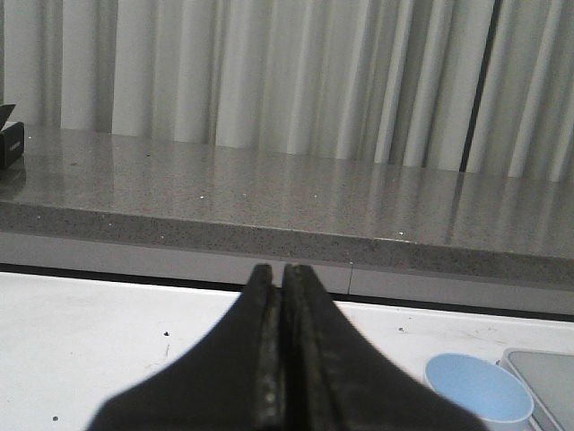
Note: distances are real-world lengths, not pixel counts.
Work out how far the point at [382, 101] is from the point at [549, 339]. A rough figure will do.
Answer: 77 cm
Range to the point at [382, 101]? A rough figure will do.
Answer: 120 cm
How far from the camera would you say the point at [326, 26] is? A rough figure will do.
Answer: 116 cm
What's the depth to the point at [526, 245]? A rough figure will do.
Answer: 63 cm
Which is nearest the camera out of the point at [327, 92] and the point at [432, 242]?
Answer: the point at [432, 242]
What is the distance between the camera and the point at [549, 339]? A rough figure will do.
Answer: 57 cm
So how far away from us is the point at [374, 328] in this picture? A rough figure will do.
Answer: 55 cm
